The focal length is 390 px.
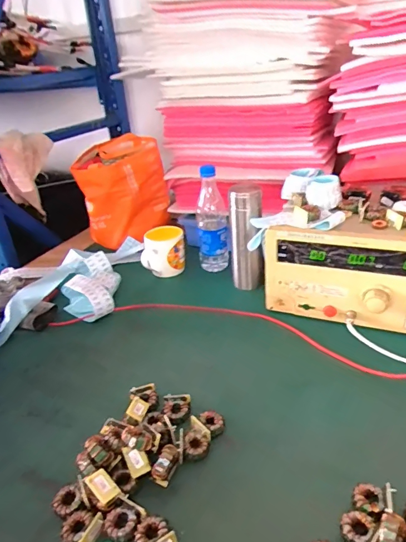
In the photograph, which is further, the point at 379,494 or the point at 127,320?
the point at 127,320

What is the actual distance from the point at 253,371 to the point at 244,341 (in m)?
0.054

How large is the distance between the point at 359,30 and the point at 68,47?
2.639ft

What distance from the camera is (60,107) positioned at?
1.099 meters

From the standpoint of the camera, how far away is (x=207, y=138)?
1.000 metres

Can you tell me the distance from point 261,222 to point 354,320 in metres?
0.224

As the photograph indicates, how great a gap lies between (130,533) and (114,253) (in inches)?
25.87

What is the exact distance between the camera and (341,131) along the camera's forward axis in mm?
784

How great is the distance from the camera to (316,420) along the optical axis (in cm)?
51.4

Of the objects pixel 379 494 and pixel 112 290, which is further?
pixel 112 290

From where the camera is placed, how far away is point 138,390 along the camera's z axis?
55.2cm

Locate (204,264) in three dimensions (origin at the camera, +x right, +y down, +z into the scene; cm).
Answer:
(0.3, -1.4, 88.8)

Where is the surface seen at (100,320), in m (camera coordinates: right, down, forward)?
(-0.193, 0.094, 0.746)

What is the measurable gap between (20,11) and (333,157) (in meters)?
0.891

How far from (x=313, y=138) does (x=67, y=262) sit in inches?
24.48

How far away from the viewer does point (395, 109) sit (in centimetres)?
73.0

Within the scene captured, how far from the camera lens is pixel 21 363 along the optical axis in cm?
66.2

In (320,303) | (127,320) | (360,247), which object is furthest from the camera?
(127,320)

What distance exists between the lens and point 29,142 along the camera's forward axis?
2.974ft

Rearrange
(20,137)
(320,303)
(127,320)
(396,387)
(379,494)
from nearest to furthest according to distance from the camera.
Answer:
(379,494), (396,387), (320,303), (127,320), (20,137)

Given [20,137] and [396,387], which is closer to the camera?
[396,387]

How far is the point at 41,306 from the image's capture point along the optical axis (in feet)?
2.436

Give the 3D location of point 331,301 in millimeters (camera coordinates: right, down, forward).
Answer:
(216, 52, 663)
